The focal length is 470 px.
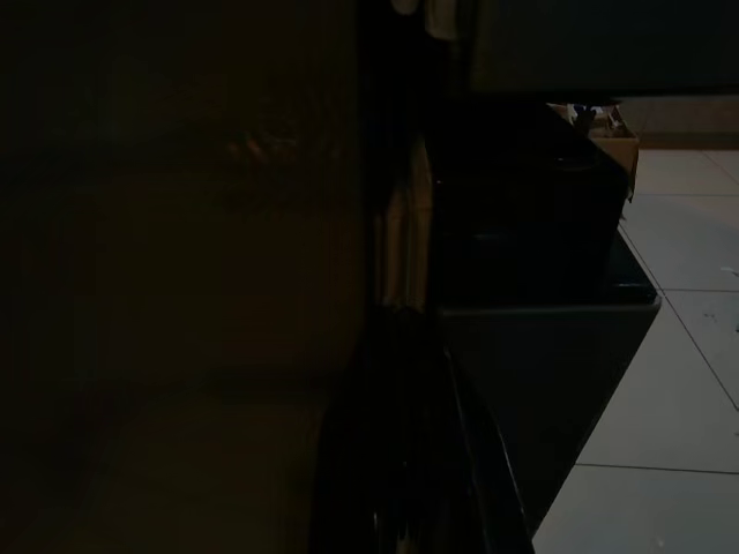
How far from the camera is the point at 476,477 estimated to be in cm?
6.5

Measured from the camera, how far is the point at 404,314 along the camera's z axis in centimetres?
9.6

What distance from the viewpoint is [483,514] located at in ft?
0.20

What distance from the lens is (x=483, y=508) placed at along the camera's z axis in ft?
0.20

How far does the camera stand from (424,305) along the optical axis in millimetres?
103

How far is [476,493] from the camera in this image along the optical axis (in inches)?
2.49
